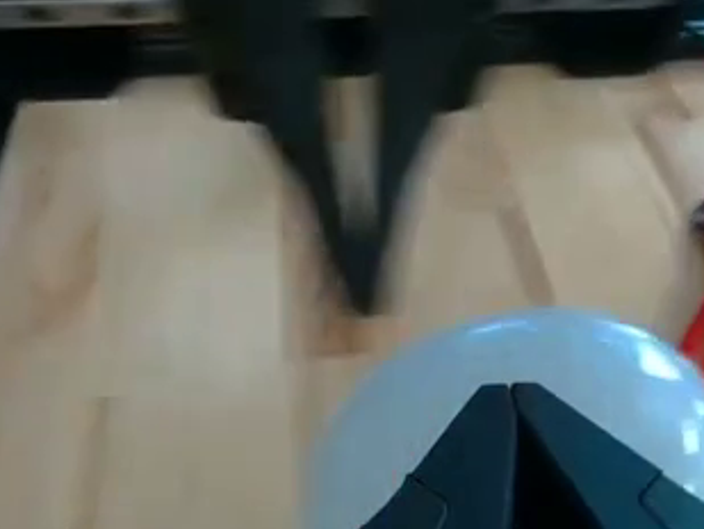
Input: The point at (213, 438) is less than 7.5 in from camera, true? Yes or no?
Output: No
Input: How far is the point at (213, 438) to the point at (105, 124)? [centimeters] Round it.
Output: ~24 cm
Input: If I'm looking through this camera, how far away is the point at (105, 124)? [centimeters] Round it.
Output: ~48 cm
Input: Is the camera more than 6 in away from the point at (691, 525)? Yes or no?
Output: No
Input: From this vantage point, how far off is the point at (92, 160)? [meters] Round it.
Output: ~0.46 m
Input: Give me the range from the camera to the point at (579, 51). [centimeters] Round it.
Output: ~21 cm
